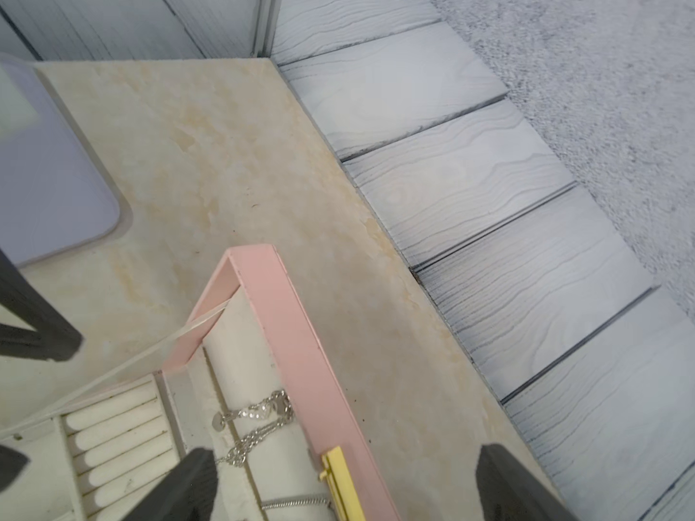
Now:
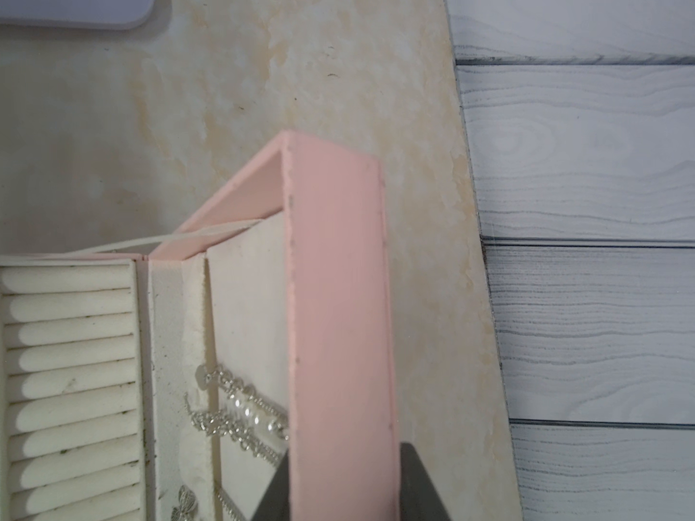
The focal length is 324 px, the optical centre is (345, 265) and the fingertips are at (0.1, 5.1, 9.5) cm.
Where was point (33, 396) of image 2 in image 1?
[104, 504]
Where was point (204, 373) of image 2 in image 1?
[220, 417]
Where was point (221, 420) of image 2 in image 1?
[244, 443]
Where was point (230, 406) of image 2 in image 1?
[246, 425]
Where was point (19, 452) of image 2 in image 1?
out of view
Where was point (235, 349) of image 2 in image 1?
[239, 391]
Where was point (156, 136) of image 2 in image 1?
[142, 294]
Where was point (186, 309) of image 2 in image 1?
[202, 391]
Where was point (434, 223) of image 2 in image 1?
[368, 272]
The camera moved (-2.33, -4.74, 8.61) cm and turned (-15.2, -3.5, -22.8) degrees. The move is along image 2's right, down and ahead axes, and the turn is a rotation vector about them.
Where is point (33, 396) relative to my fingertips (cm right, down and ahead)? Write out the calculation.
Match in image 1: (104, 504)
Lens distortion: small, but non-square pixels can throw off triangulation
Depth: about 17.1 cm
Right of the camera: about -16.5 cm
Down from the camera: about 6.4 cm
From the fingertips = (right, down, depth) - fingertips = (-16.5, 6.4, 17.1) - (0.1, 5.1, 9.5) = (-16.6, 1.3, 7.6) cm
Between the fingers? no
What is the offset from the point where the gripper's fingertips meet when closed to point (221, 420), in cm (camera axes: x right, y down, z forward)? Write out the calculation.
Match in image 1: (244, 443)
Lens distortion: small
Corrected for the turn = (244, 443) rotated by (15.2, 3.5, 22.8) degrees = (234, 301)
Disparity in y = 301 - 420 = -119 px
Pixels from centre = 301 - 265 = 36 px
Depth = (focal length * move down - pixels from centre * move ahead) / disparity = (324 * (-4.74) - 36 * 8.61) / (-119) = (-1535.76 - 309.96) / (-119) = -1845.72 / (-119) = 15.5 cm
Right of the camera: about -5.9 cm
Down from the camera: about 6.9 cm
From the fingertips = (right, down, depth) - fingertips = (-5.9, 6.9, 15.5) - (0.1, 5.1, 9.5) = (-6.0, 1.8, 6.0) cm
Between the fingers? no
